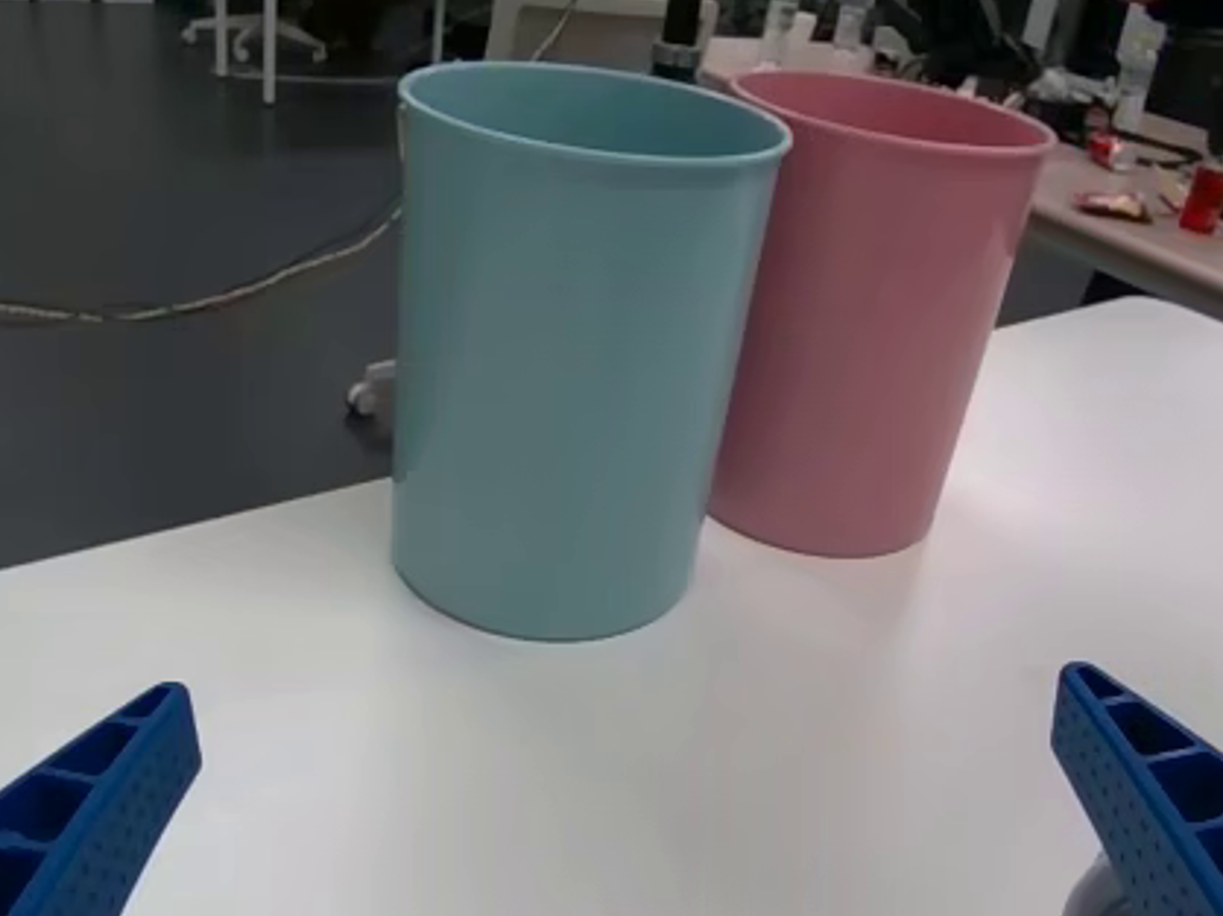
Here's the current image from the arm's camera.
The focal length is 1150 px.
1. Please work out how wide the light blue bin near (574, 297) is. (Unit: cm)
14.3
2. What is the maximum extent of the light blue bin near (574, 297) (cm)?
26.6
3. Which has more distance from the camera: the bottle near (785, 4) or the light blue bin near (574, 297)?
bottle
